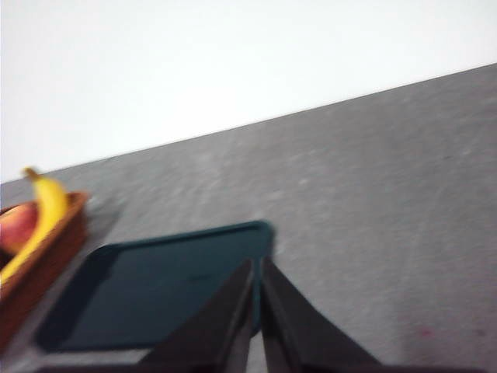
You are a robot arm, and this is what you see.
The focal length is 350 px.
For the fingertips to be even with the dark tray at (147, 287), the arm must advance 233 millimeters.
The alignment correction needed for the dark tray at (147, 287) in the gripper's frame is 125 millimeters to the left and 185 millimeters down.
